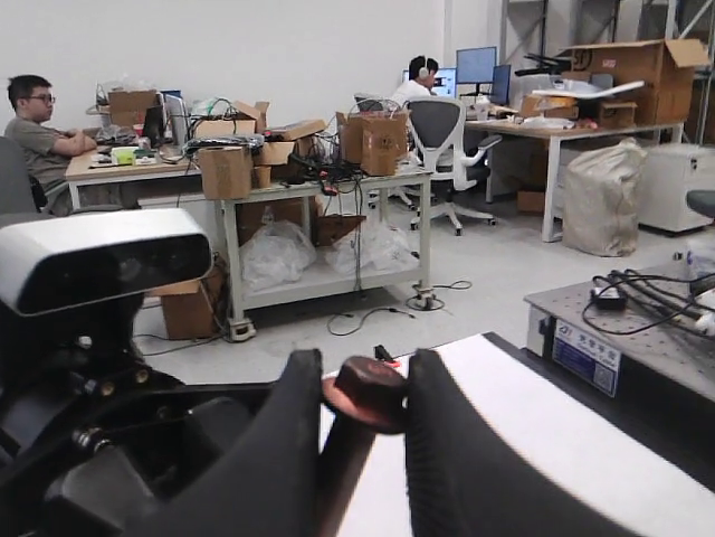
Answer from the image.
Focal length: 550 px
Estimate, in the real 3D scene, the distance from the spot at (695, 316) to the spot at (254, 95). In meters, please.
3.797 m
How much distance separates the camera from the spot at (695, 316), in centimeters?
74.3 cm
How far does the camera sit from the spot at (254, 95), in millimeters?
4111 mm
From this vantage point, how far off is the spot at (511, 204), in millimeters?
4497 mm
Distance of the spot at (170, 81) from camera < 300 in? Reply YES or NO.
YES
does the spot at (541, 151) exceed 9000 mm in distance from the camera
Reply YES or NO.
NO
